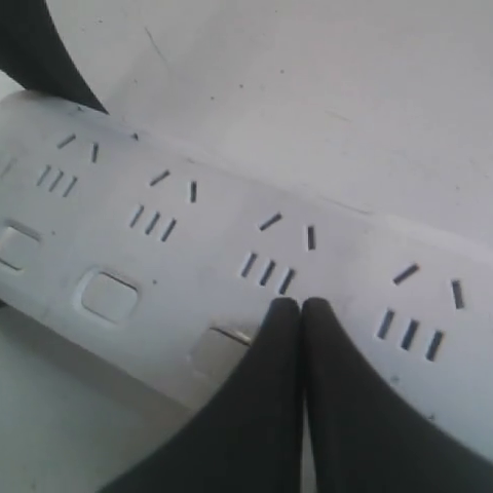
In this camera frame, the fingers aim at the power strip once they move up.
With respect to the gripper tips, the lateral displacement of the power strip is 0.036 meters to the left.
